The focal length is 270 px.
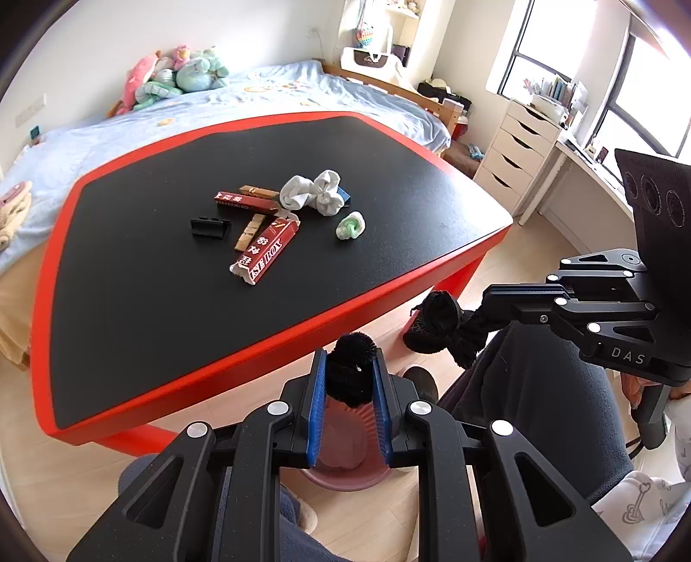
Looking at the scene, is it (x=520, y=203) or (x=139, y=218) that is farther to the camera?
(x=520, y=203)

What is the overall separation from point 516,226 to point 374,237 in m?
1.49

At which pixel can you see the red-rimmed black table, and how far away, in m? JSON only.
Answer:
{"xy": [172, 336], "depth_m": 0.181}

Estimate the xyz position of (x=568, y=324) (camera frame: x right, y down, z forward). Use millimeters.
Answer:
(111, 16, 100)

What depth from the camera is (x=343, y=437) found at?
0.55 meters

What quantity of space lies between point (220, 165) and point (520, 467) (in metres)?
0.45

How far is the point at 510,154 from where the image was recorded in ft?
3.86

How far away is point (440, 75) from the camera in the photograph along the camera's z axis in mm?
1620

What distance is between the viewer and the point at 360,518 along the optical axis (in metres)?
0.45

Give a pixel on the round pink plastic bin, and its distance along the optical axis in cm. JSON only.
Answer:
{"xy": [345, 475], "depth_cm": 45.4}

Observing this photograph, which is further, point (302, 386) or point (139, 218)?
point (139, 218)

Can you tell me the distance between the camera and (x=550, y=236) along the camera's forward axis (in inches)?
56.16

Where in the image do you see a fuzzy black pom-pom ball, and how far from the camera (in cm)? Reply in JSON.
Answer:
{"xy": [350, 367], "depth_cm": 11.2}

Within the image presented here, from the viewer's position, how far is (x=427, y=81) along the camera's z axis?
1.64 m

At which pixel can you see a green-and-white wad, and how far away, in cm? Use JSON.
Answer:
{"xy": [350, 226], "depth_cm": 26.8}

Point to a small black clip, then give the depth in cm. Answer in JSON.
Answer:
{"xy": [209, 227], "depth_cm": 24.2}

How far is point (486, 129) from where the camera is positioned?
1665 millimetres

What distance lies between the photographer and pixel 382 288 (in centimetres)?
24.8

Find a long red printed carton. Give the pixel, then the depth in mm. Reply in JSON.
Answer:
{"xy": [265, 255], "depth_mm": 233}

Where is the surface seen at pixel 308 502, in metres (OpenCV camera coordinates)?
(-0.093, 0.476, 0.462)

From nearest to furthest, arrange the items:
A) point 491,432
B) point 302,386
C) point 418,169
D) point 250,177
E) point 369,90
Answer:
point 491,432 → point 302,386 → point 250,177 → point 418,169 → point 369,90

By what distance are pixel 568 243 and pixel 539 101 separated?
104.9 centimetres

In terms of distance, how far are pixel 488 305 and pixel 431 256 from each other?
156mm
